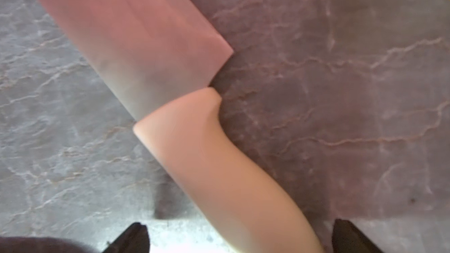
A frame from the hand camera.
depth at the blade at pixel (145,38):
9.5 centimetres.
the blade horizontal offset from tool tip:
3.9 centimetres left.
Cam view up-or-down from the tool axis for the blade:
Up.
